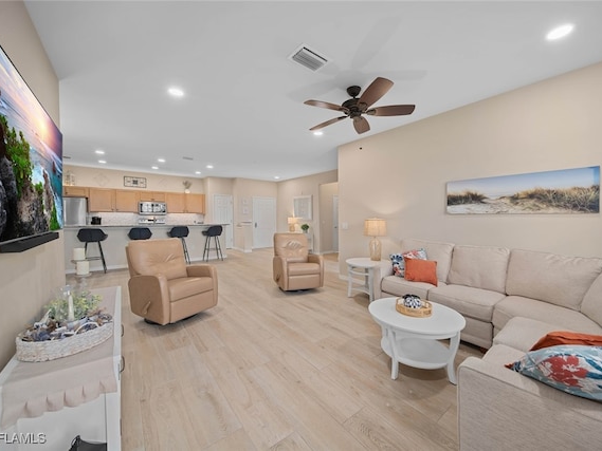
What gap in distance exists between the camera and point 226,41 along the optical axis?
1.91 metres

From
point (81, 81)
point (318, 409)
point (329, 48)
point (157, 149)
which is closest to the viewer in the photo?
point (318, 409)

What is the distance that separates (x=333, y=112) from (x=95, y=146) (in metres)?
4.70

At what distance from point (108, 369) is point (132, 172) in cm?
787

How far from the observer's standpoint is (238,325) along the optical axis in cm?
279

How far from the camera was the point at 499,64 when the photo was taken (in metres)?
2.10

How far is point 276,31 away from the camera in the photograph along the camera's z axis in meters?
1.79

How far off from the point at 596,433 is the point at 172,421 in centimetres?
201

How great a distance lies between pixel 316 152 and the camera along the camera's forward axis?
5.12 m

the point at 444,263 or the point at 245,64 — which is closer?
the point at 245,64

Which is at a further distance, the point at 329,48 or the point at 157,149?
the point at 157,149

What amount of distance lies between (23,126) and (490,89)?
389 cm

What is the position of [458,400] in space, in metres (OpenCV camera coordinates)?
(0.72, 0.79, 1.03)

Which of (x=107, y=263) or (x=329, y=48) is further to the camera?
(x=107, y=263)

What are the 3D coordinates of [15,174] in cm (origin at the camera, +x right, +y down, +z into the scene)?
(-136, -24, 119)

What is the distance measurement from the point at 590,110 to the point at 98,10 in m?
4.15

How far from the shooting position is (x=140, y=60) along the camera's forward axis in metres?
2.19

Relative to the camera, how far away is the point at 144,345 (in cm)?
241

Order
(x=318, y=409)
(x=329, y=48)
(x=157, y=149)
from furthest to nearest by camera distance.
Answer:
1. (x=157, y=149)
2. (x=329, y=48)
3. (x=318, y=409)

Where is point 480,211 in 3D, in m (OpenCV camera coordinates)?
(2.23, -0.17, 2.78)

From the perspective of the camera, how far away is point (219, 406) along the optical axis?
5.33 feet

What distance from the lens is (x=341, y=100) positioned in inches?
113

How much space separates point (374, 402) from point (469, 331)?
1.26m
